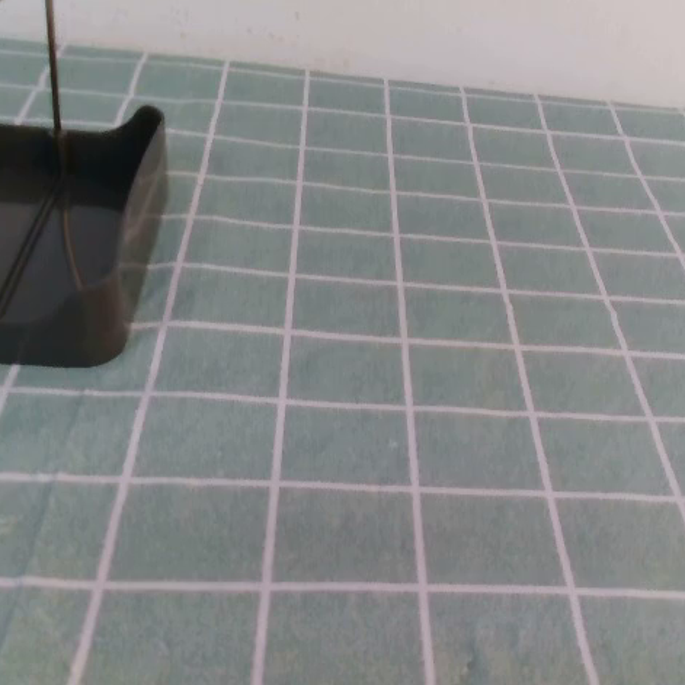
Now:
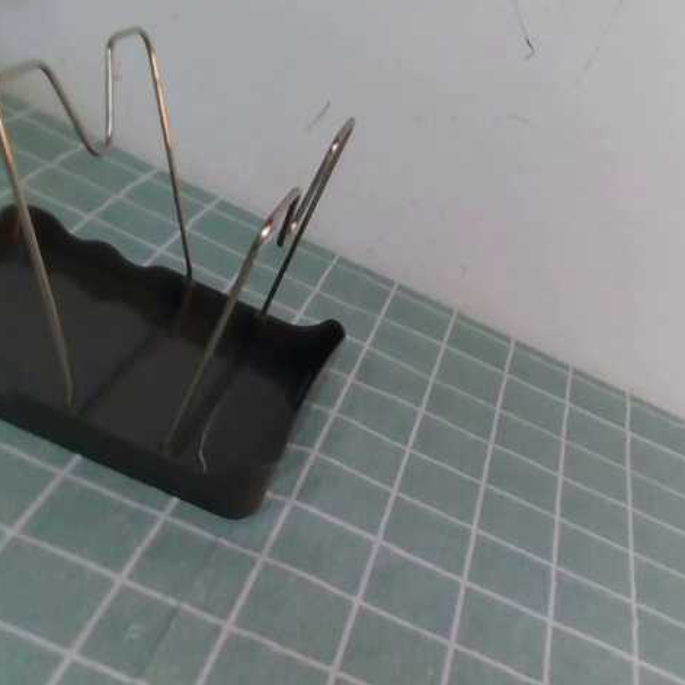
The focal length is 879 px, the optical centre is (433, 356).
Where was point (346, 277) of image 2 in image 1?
[163, 71]
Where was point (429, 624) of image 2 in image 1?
[376, 398]
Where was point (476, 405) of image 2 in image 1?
[363, 158]
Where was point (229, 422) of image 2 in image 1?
[61, 265]
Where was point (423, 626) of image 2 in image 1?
[370, 401]
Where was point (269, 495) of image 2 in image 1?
[136, 326]
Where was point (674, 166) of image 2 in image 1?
out of view
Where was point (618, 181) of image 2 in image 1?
out of view
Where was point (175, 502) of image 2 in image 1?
[16, 370]
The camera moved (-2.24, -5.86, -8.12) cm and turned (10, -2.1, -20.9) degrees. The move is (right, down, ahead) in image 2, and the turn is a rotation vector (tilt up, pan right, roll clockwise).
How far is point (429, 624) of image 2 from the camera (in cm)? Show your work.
In image 1: (376, 398)
Lens distortion: small
Without the rotation = (376, 398) rotated by (-10, 2.1, 20.9) degrees = (367, 533)
Disparity in y = 533 - 624 = -91 px
Pixels from centre = 533 - 356 = 177 px
Depth = (focal length × move down - pixels from centre × move ahead) / disparity = (879 × (-5.86) - 177 × (-8.12)) / (-91) = (-5150.94 - (-1437.24)) / (-91) = -3713.7 / (-91) = 40.8 cm
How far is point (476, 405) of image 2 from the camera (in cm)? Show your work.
In image 1: (363, 158)
Lens distortion: small
Without the rotation = (363, 158) rotated by (-10, 2.1, 20.9) degrees = (442, 306)
Disparity in y = 306 - 405 = -99 px
Pixels from centre = 306 - 356 = -50 px
Depth = (focal length × move down - pixels from centre × move ahead) / disparity = (879 × (-5.86) - (-50) × (-8.12)) / (-99) = (-5150.94 - 406) / (-99) = -5556.94 / (-99) = 56.1 cm
